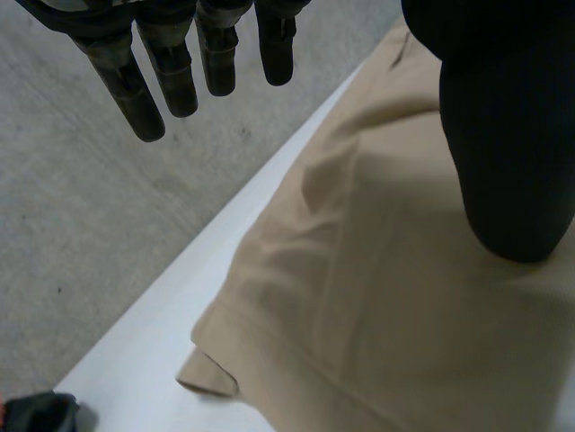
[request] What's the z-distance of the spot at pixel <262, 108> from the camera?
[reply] Roughly 72.3 cm
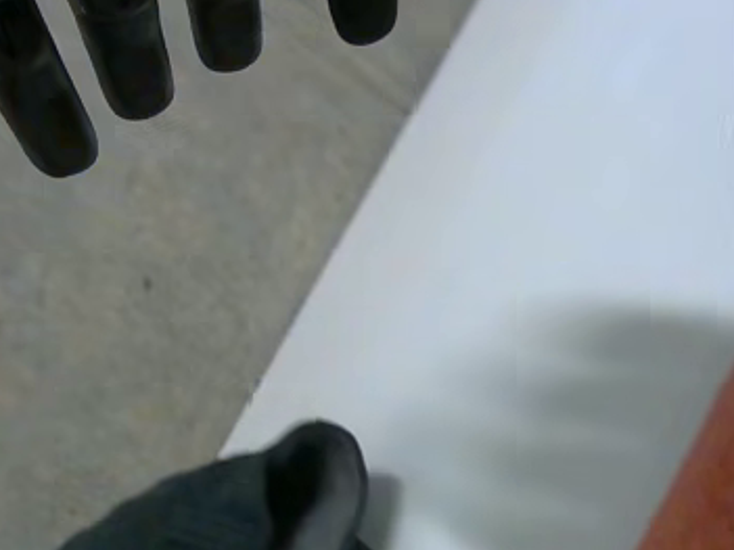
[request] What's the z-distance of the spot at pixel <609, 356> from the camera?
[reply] Roughly 24.5 cm
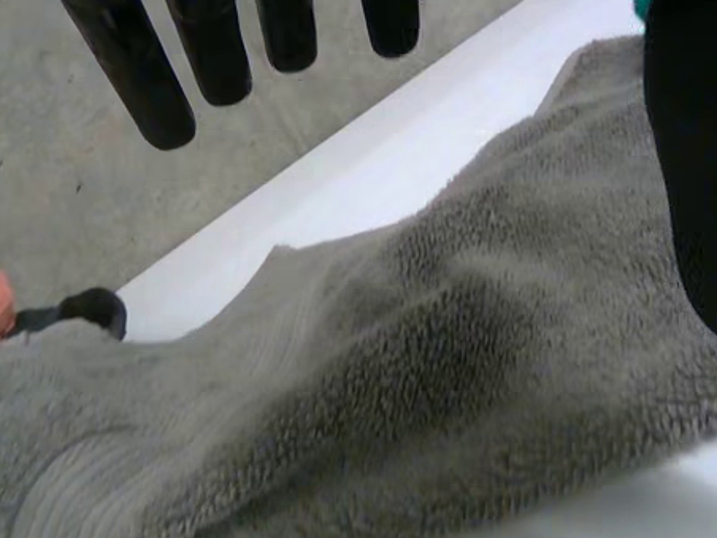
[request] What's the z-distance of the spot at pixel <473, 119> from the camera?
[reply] Roughly 44.8 cm
